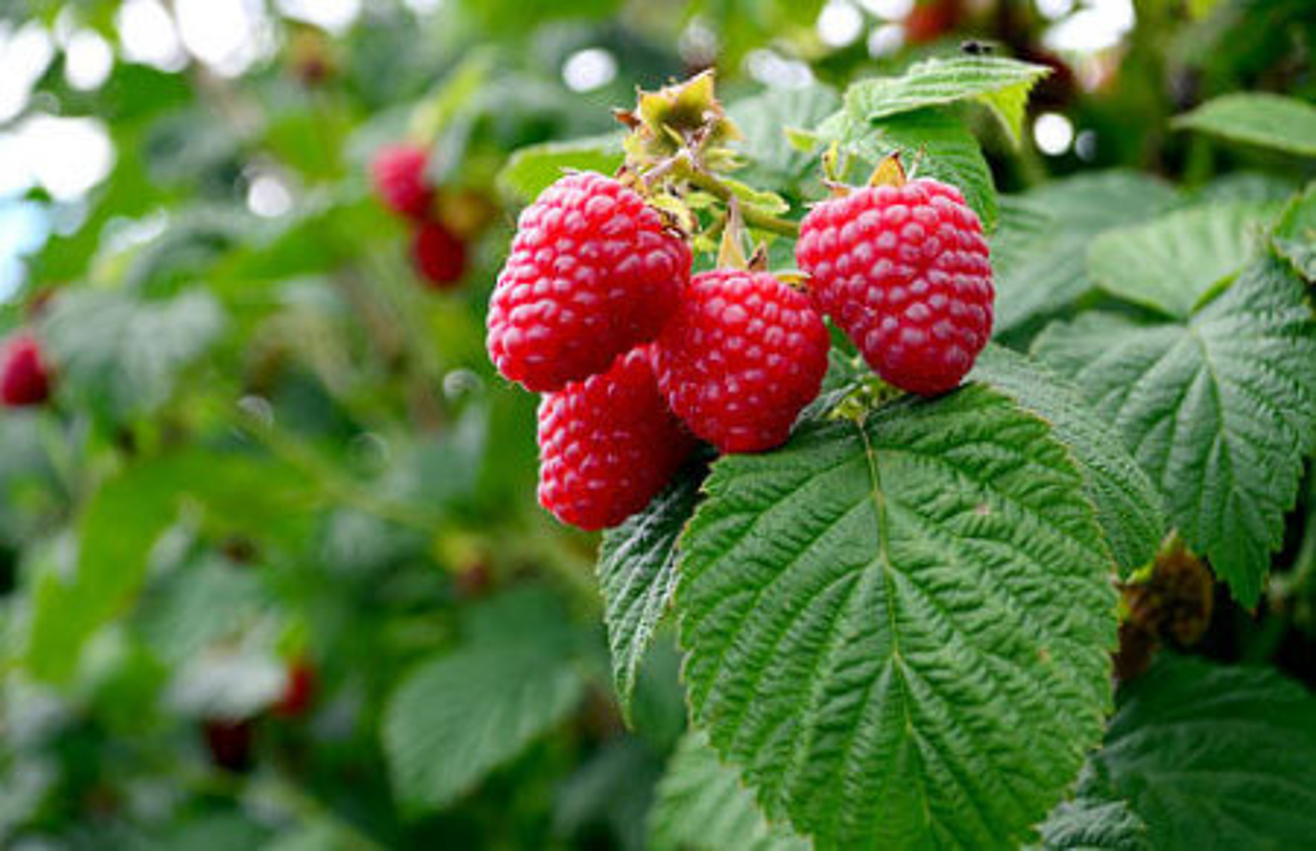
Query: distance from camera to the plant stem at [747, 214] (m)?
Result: 0.195
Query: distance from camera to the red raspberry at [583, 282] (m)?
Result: 0.179
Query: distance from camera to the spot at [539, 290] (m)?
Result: 0.181
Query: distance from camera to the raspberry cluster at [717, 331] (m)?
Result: 0.177
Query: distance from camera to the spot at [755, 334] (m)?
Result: 0.176
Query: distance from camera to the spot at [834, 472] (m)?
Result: 0.180
